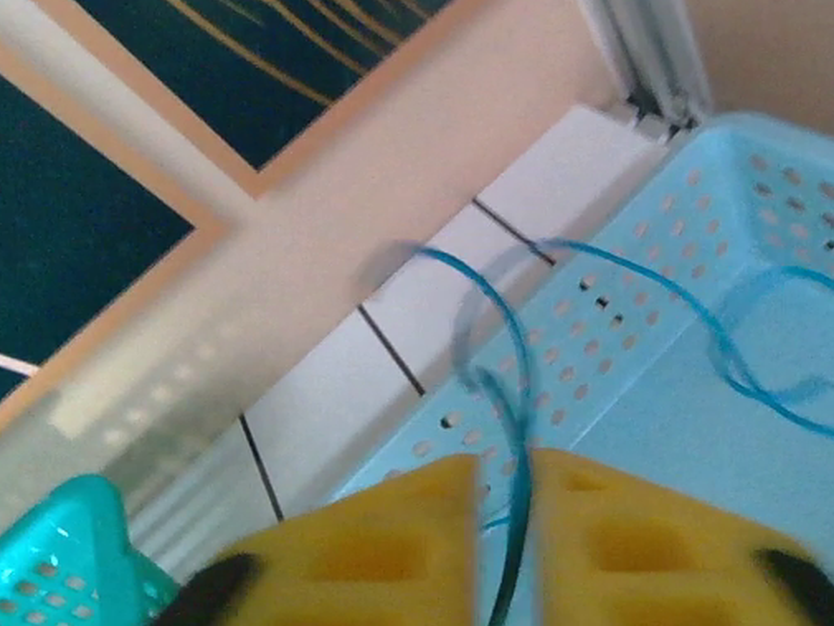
Suppose a robot must pull the blue basket at (x=760, y=194), not push it, so it lines up with the image centre. Which side of the blue basket at (x=760, y=194) should the gripper hold, right or left?
Left.
To move the teal basket at (x=63, y=573) closer to the middle of the picture, which way would it have to go, left or right?
Right.
